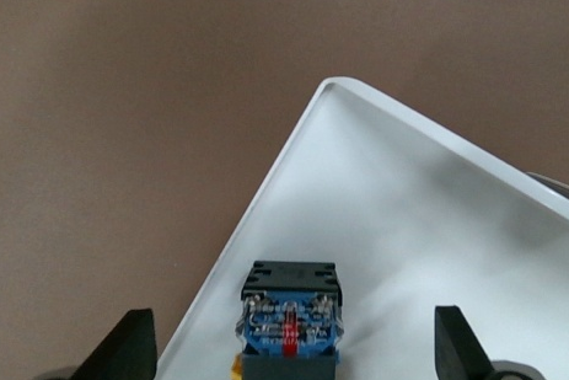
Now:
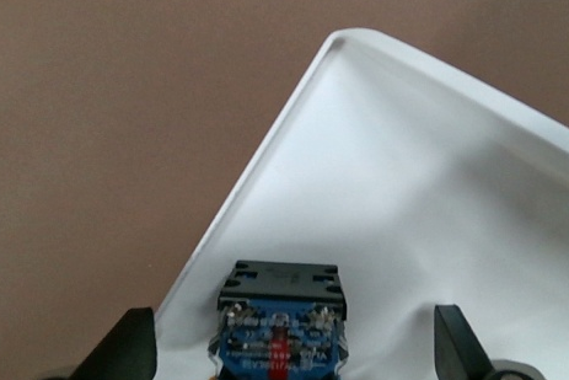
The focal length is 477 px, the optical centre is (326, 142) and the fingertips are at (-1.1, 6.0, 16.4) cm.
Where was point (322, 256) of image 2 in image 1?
[323, 255]
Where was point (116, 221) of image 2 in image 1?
[145, 226]
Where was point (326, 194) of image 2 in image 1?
[323, 204]
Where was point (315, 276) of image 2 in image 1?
[316, 271]
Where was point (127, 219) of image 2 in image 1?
[155, 223]
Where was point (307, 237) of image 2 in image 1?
[310, 238]
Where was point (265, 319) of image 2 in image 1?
[279, 306]
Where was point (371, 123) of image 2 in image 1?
[356, 149]
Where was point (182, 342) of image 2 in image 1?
[215, 325]
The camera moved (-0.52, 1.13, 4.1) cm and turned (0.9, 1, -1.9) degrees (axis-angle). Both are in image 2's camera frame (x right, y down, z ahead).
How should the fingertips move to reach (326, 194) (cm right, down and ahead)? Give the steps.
In image 1: (323, 204)
Lens distortion: small
Corrected for the turn = (323, 204) rotated by (-0.9, -1, 1.9) degrees = (312, 211)
Disparity in y = 211 - 194 = 17 px
Pixels from centre = 211 - 142 = 69 px
Depth = (focal length * move down - pixels from centre * move ahead) / disparity = (477 * 1.13 - 69 * 4.1) / 17 = (539.01 - 282.9) / 17 = 256.11 / 17 = 15.1 cm
Right of the camera = (x - centre x) * depth / focal length = (326 - 326) * 15.1 / 477 = 0.0 cm
Down from the camera = (y - centre y) * depth / focal length = (194 - 142) * 15.1 / 477 = 1.6 cm
From the fingertips = (right, down, depth) - fingertips = (0.0, 1.6, 15.1) - (-1.1, 6.0, 16.4) = (1.1, -4.4, -1.3) cm
Would closing now pinch that exact spot? no
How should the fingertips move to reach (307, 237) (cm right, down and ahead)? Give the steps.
In image 1: (310, 238)
Lens distortion: small
Corrected for the turn = (310, 238) rotated by (-0.9, -1, 1.9) degrees = (298, 245)
Disparity in x = 298 - 307 = -9 px, too small to triangulate
Estimated depth ~ 15.4 cm
Right of the camera = (x - centre x) * depth / focal length = (307 - 326) * 15.4 / 477 = -0.6 cm
Down from the camera = (y - centre y) * depth / focal length = (237 - 142) * 15.4 / 477 = 3.1 cm
From the fingertips = (right, down, depth) - fingertips = (-0.6, 3.1, 15.4) - (-1.1, 6.0, 16.4) = (0.5, -2.9, -1.0) cm
Would closing now pinch that exact spot? no
